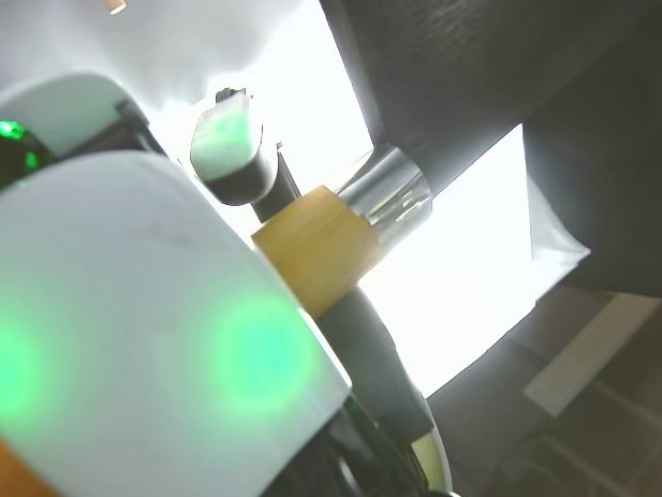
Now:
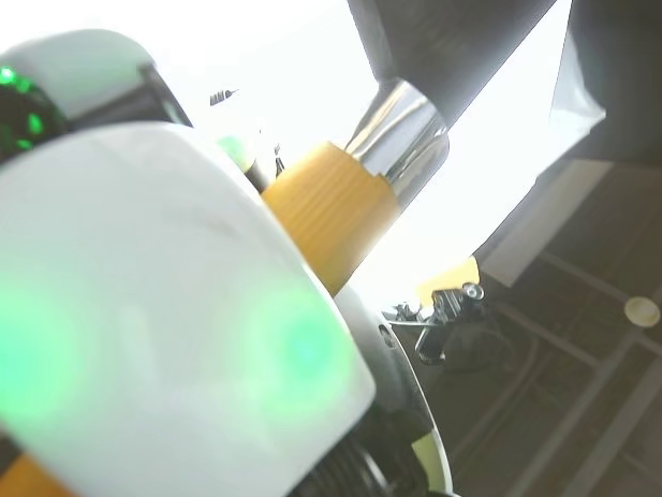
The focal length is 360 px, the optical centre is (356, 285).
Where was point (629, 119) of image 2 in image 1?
[618, 257]
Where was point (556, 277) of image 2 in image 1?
[613, 413]
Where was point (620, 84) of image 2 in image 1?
[597, 228]
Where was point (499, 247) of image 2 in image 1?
[545, 374]
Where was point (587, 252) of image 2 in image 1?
[649, 389]
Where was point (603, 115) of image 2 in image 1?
[588, 252]
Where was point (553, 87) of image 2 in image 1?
[528, 229]
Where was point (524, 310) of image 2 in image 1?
[576, 448]
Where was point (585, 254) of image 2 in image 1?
[647, 391]
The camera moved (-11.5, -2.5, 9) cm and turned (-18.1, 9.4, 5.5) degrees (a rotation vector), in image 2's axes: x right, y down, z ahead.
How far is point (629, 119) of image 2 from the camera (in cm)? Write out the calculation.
In image 1: (618, 257)
Lens distortion: too large to triangulate
Depth ≈ 68.6 cm
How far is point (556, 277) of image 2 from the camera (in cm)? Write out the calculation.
In image 1: (613, 413)
Lens distortion: too large to triangulate
Depth ≈ 235.6 cm
